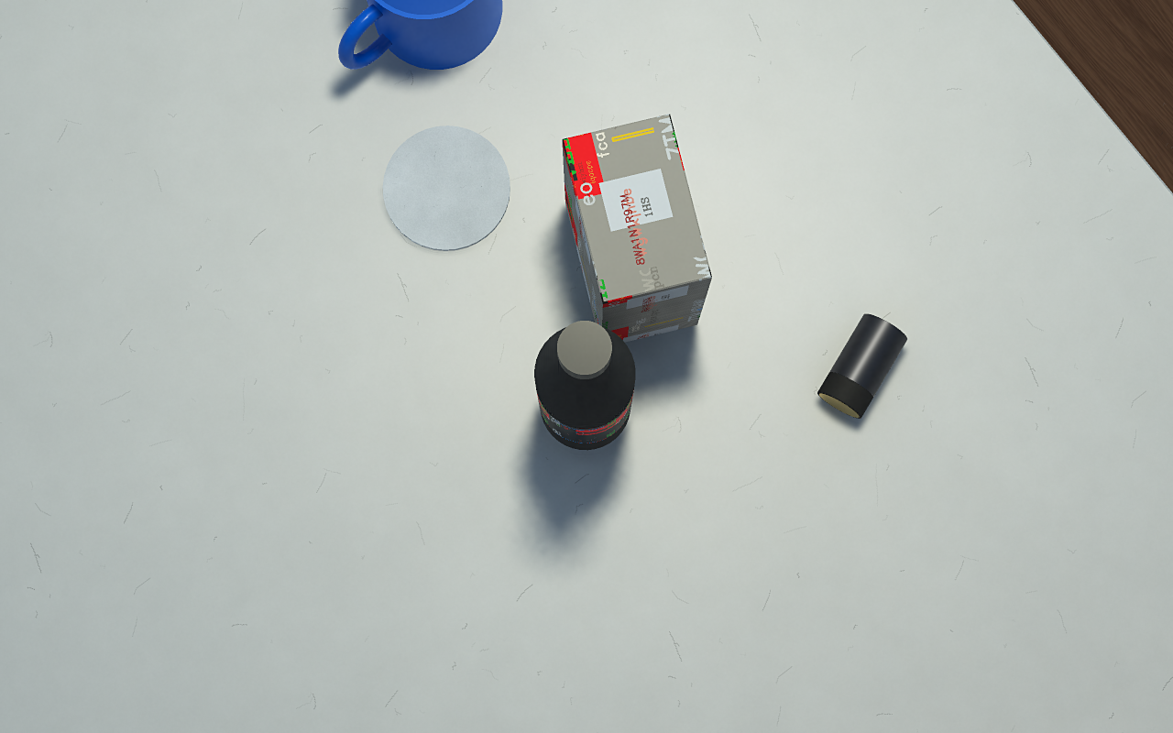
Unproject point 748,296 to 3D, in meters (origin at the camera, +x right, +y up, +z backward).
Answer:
(0.108, 0.047, -1.293)

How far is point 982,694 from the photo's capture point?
4.107 ft

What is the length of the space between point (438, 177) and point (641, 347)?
0.178 m

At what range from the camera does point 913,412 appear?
1.280 m

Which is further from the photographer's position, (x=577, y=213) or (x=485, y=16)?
(x=485, y=16)

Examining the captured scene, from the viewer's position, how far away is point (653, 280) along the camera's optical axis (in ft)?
3.712

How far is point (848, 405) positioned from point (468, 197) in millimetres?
288

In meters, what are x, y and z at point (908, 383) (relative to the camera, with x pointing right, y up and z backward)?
(0.213, -0.011, -1.283)

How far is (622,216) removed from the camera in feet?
3.732

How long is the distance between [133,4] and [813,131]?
1.547 ft

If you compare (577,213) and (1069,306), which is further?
(1069,306)

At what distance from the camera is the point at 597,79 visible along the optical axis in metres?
1.316

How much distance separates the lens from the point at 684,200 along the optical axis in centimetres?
113.9

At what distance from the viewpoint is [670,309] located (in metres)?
1.204

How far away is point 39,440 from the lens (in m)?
1.278

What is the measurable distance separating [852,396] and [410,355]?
0.292 meters
